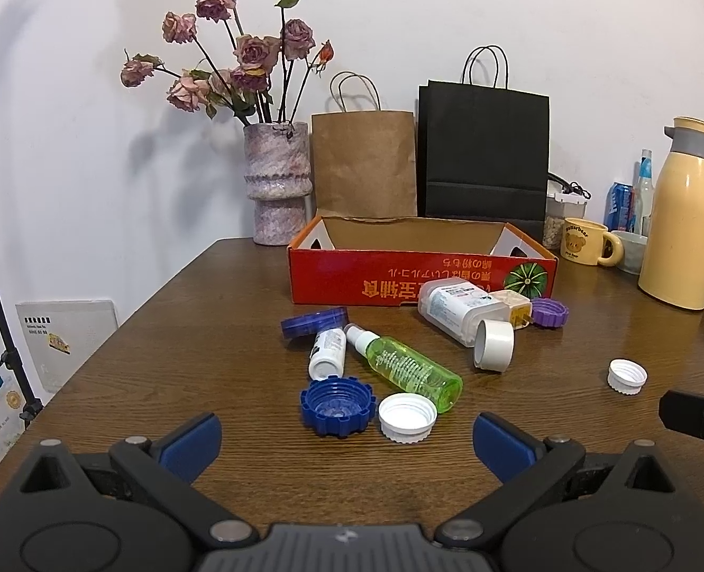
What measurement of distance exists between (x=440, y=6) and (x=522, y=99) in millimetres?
281

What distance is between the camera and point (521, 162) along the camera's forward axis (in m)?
0.697

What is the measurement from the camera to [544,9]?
2.206 ft

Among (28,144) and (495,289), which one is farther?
(28,144)

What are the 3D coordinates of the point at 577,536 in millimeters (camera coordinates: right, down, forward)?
(38, 41, 48)

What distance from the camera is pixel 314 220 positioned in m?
0.614

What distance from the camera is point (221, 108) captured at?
2.525 ft

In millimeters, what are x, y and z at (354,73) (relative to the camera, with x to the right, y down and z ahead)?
(6, -435, 724)

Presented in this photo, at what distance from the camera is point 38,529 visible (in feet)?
0.137

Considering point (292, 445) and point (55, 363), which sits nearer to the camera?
point (292, 445)

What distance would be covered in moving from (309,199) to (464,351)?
22.23 inches

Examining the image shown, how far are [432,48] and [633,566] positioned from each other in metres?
0.891

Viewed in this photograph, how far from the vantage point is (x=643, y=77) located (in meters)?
0.708

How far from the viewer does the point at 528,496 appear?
6.5cm

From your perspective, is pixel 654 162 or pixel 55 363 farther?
pixel 55 363

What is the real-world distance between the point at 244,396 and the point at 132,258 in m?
0.757

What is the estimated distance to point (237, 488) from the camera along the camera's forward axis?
8.35 inches

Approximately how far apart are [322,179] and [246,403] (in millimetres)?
577

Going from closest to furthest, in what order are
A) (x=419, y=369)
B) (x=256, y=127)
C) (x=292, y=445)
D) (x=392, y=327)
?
(x=292, y=445) → (x=419, y=369) → (x=392, y=327) → (x=256, y=127)

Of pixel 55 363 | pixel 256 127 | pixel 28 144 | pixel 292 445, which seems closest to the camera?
pixel 292 445

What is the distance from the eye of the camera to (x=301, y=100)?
0.767 metres

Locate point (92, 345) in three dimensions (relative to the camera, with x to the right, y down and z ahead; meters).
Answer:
(-0.750, 0.157, 0.953)

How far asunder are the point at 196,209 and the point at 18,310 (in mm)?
736
